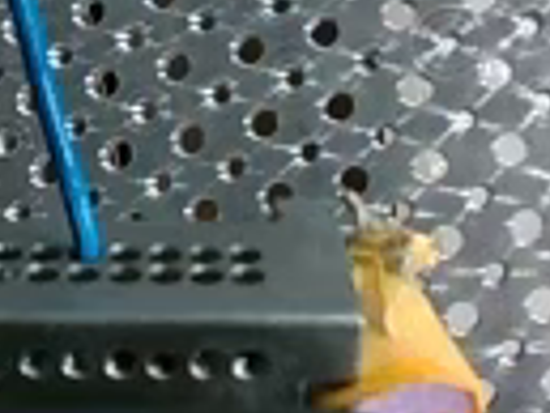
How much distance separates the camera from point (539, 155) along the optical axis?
1.093ft

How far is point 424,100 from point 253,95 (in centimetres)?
4.4

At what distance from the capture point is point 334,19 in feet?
1.109

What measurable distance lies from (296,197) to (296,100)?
0.026 metres

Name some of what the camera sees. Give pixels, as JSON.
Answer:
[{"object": "connector", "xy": [117, 287]}]

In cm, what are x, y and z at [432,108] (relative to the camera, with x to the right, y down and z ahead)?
(4.0, -2.5, 33.5)

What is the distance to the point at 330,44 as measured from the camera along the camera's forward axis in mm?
342

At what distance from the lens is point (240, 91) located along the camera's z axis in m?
0.340

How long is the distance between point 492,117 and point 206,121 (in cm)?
7.3

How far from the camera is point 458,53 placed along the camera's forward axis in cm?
33.5

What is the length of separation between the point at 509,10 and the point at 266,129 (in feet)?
0.225

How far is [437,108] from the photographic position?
13.20 inches

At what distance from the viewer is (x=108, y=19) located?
343 mm

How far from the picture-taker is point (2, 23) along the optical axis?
13.57 inches

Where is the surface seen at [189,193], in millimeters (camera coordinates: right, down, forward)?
(-23, -3, 341)
